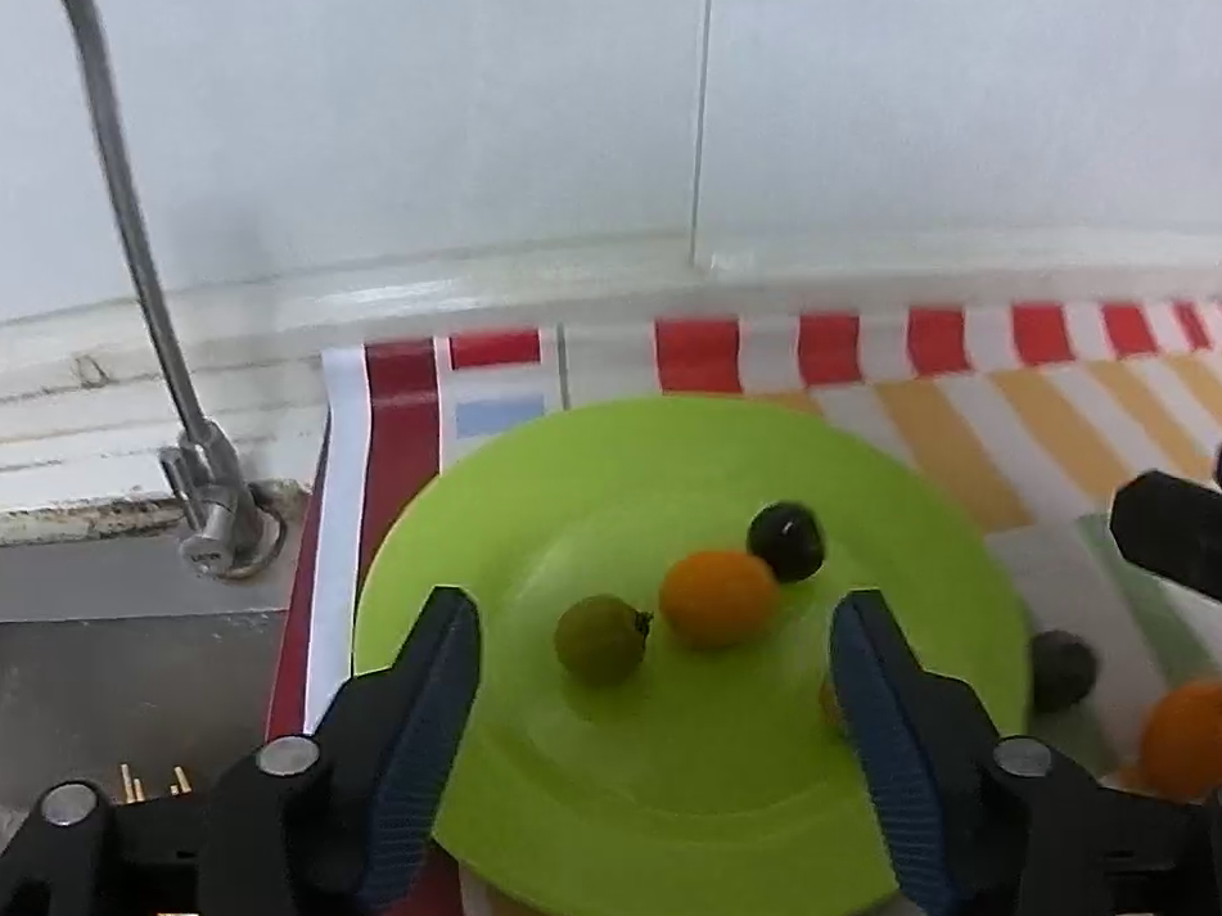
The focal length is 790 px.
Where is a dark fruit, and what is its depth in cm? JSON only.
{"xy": [784, 542], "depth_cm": 26.3}
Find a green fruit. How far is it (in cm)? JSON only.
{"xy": [598, 635], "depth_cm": 22.8}
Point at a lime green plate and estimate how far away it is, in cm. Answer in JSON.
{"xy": [730, 844], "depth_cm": 19.1}
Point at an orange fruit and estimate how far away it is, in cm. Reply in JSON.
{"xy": [720, 596], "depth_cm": 23.9}
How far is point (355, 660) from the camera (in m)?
0.221
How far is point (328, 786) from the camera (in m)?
0.074
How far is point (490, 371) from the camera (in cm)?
35.6
